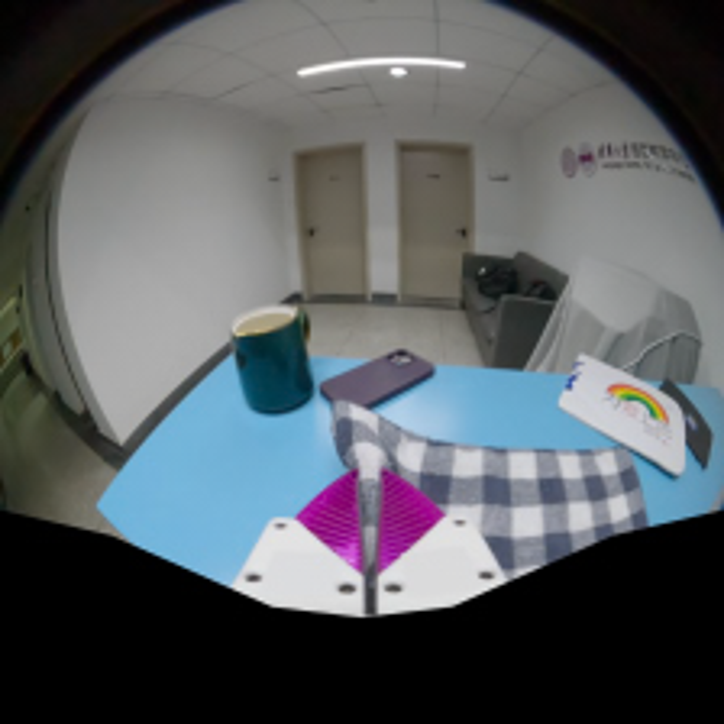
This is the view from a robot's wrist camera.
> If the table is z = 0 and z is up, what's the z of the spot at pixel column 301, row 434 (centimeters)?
~0.0 cm.
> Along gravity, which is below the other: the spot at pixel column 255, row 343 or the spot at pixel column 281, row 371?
The spot at pixel column 281, row 371.
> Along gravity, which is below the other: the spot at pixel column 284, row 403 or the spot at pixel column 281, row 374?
The spot at pixel column 284, row 403.
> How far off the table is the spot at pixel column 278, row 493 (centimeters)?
~0.0 cm.
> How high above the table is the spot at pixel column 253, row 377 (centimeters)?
~5.9 cm.
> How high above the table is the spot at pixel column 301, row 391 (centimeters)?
~2.4 cm.
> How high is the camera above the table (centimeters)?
~23.2 cm.
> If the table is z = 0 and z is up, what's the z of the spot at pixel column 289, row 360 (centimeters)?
~7.2 cm.
